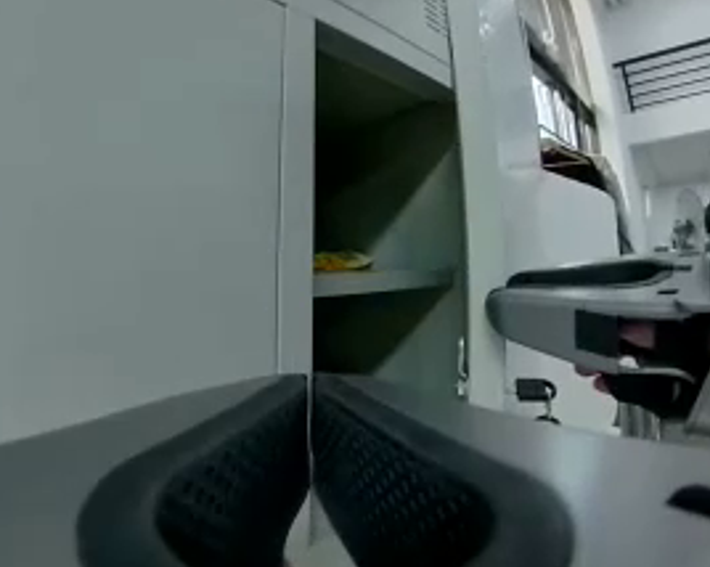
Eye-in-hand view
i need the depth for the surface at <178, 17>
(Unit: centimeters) It's 19.3cm away.
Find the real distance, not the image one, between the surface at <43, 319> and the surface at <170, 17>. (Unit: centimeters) 18.6cm or so.
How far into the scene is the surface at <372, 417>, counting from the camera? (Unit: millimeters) 96mm from the camera.
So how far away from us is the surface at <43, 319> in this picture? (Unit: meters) I'd estimate 0.161m.
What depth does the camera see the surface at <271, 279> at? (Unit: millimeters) Around 260mm.
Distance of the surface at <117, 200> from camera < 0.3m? Yep
